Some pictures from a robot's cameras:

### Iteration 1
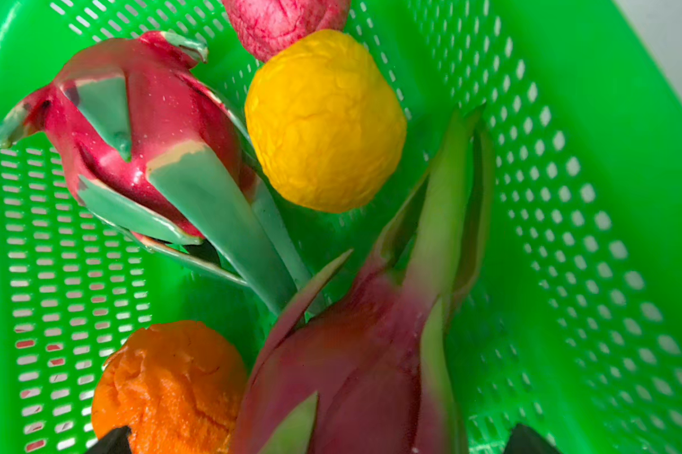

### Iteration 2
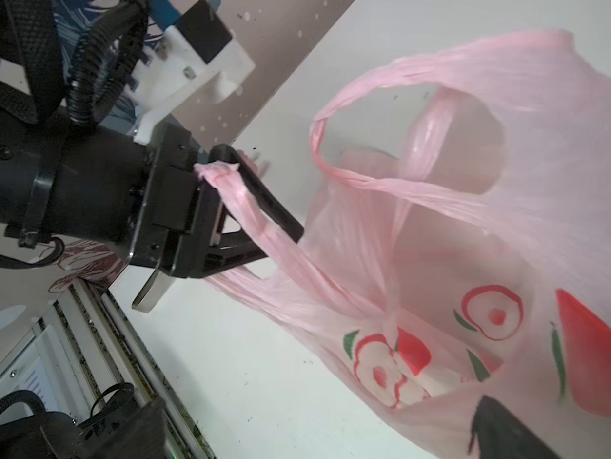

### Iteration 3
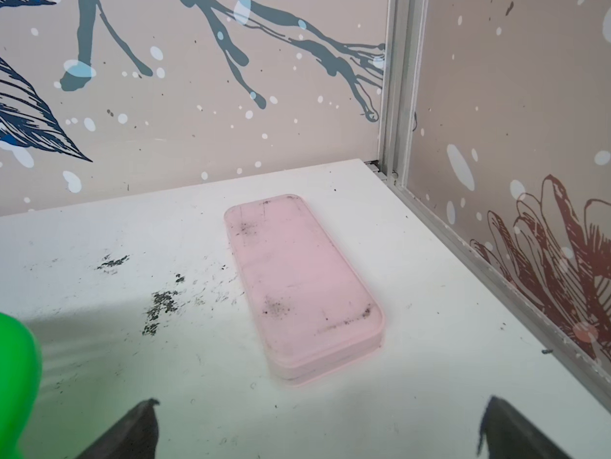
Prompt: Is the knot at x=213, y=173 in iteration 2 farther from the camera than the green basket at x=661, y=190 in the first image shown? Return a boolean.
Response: True

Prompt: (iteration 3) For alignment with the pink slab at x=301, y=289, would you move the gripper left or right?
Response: Left

